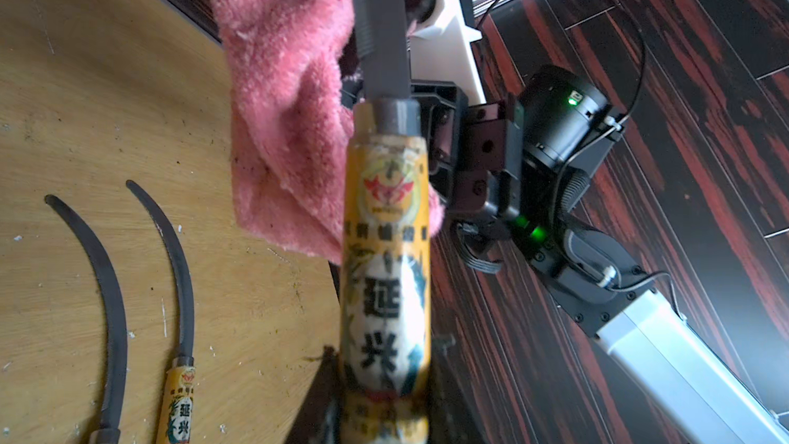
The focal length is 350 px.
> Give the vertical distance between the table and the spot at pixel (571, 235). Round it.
34 cm
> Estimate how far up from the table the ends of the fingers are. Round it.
24 cm
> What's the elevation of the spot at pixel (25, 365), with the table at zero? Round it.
0 cm
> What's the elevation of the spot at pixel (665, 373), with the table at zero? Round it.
37 cm
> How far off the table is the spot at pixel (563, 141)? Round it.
35 cm
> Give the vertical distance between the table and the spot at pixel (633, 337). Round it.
36 cm
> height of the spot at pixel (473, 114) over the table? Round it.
30 cm
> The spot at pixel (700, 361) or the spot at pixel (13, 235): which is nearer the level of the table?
The spot at pixel (13, 235)
